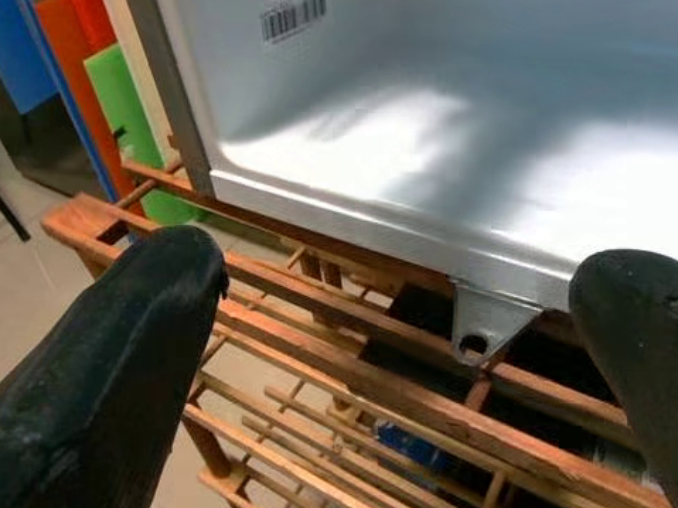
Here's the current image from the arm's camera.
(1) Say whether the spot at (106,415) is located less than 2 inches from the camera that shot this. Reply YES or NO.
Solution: NO
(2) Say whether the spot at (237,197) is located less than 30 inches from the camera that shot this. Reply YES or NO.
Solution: YES
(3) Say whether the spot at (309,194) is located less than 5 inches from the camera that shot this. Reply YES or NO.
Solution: NO
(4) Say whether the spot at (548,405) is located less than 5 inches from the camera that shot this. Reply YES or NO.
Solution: NO
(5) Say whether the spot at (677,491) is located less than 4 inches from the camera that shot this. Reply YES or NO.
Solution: YES
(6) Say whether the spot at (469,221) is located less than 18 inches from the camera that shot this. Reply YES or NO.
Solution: YES
